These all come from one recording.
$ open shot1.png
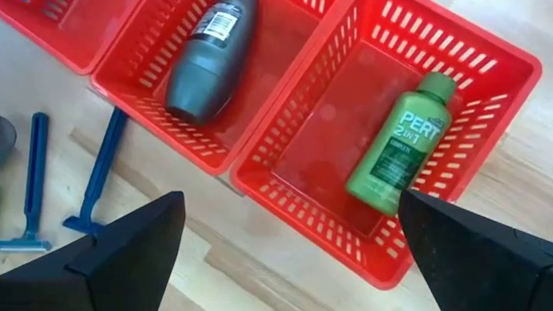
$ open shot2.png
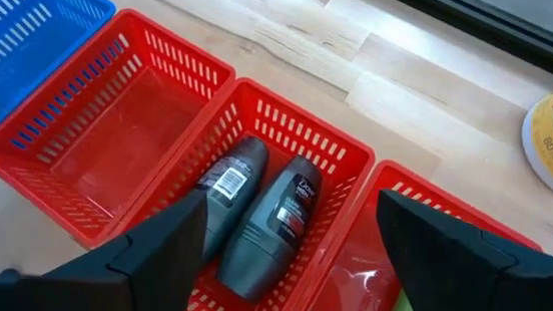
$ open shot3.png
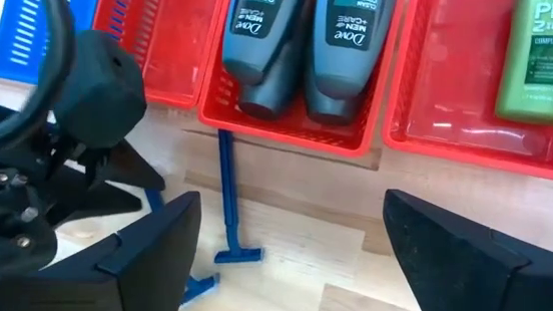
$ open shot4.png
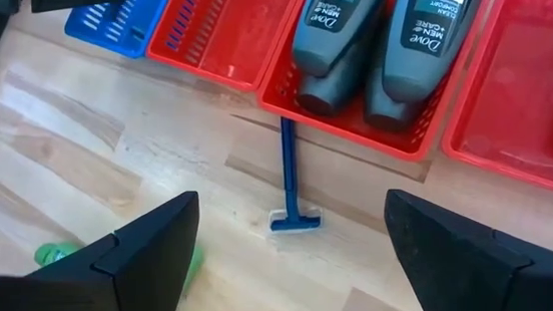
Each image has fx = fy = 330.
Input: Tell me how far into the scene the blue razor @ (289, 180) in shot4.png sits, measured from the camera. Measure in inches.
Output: 10.2
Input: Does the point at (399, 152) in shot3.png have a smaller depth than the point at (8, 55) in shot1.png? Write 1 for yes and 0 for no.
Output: 1
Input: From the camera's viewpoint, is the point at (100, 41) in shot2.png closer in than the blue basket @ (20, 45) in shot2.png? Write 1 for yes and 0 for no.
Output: 1
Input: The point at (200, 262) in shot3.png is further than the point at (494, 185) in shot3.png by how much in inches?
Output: 2.3
